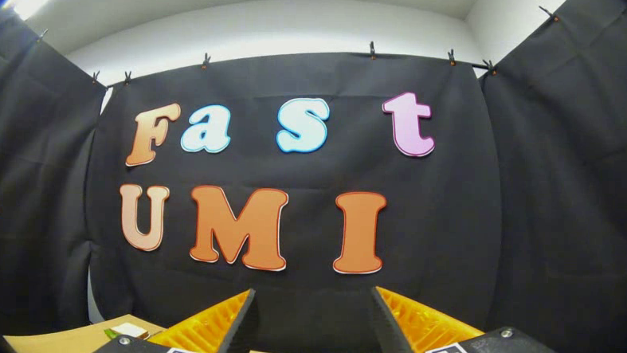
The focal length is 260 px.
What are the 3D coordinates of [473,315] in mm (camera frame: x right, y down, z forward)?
(538, 524, 603)

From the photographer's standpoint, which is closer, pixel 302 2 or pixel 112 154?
pixel 112 154

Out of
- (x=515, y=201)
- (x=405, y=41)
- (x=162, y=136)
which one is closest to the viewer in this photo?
(x=515, y=201)

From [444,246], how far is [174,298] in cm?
93.4

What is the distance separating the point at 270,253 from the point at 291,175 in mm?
273

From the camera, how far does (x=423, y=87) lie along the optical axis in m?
0.809

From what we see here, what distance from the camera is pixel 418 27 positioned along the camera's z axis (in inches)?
65.86

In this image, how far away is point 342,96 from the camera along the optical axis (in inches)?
32.56

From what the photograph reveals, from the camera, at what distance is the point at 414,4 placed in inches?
67.93

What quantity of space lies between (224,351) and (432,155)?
79.3 centimetres

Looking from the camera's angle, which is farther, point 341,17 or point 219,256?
point 341,17

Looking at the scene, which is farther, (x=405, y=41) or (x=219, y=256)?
(x=405, y=41)

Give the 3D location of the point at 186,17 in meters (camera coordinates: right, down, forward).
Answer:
(-1.178, -1.704, 1.720)

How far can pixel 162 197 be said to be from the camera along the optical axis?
793 mm

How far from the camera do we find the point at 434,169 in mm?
727

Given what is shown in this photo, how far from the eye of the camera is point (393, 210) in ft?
2.336

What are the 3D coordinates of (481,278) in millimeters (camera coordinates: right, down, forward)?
(542, 368, 628)

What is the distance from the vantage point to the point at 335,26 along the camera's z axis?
1.728m

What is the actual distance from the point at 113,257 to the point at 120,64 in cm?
208.2

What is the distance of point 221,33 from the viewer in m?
1.742

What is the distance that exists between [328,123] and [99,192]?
1017 mm

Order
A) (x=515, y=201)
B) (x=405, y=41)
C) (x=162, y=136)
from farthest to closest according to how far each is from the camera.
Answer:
1. (x=405, y=41)
2. (x=162, y=136)
3. (x=515, y=201)

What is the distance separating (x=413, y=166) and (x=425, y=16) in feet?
6.546
